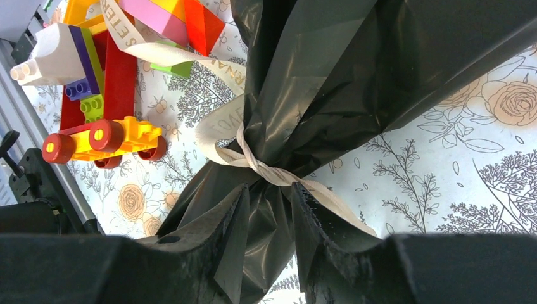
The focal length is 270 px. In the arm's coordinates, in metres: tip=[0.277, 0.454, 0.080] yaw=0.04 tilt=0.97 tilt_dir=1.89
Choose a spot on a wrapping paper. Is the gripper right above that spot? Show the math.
Wrapping paper: at (470, 136)
Where the gripper would land: (274, 187)
Gap right in the picture ≈ 0.110 m
Gap up in the picture ≈ 0.031 m
Picture right, in the arm's axes = (cos(yaw), sin(yaw)) = (cos(0.04), sin(0.04)) = (0.999, 0.040)
Picture up, in the arm's axes = (-sin(yaw), cos(yaw)) = (-0.040, 0.999)
Move = gap right × picture right + gap up × picture up = 0.110 × (0.999, 0.040) + 0.031 × (-0.040, 0.999) = (0.109, 0.035) m
New position = tip + move = (0.277, 0.454) + (0.109, 0.035) = (0.386, 0.489) m
Length of the move = √(0.109² + 0.035²) = 0.114 m
Lined up (within 0.02 m)? 0.114 ≥ 0.02, so no
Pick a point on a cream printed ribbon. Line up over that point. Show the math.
Cream printed ribbon: at (220, 126)
Where the gripper would land: (274, 187)
Gap right in the picture ≈ -0.039 m
Gap up in the picture ≈ 0.038 m
Picture right, in the arm's axes = (cos(yaw), sin(yaw)) = (cos(0.04), sin(0.04)) = (0.999, 0.040)
Picture up, in the arm's axes = (-sin(yaw), cos(yaw)) = (-0.040, 0.999)
Move = gap right × picture right + gap up × picture up = -0.039 × (0.999, 0.040) + 0.038 × (-0.040, 0.999) = (-0.040, 0.036) m
New position = tip + move = (0.277, 0.454) + (-0.040, 0.036) = (0.237, 0.490) m
Length of the move = √((-0.040)² + 0.036²) = 0.054 m
Already lined up (within 0.02 m)? 0.054 ≥ 0.02, so no
